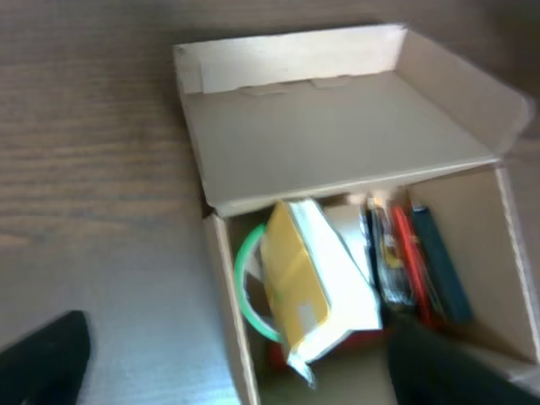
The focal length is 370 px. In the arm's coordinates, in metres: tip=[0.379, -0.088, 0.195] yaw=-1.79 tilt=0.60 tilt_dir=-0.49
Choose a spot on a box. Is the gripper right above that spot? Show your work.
Box: pixel (344, 110)
Spot straight below the gripper: (189, 273)
Offset right in the image ≈ 0.111 m
Offset up in the image ≈ 0.125 m
Image right, in the arm's axes = (cos(yaw), sin(yaw)) = (cos(-1.79), sin(-1.79)) = (-0.217, -0.976)
Image up, in the arm's axes = (-sin(yaw), cos(yaw)) = (0.976, -0.217)
Move = offset right × image right + offset up × image up = 0.111 × (-0.217, -0.976) + 0.125 × (0.976, -0.217) = (0.098, -0.135) m
Target = tip + move = (0.379, -0.088) + (0.098, -0.135) = (0.477, -0.223) m
Length of the move = √(0.098² + (-0.135)²) = 0.167 m
Lined up (within 0.02 m)? 0.167 ≥ 0.02, so no
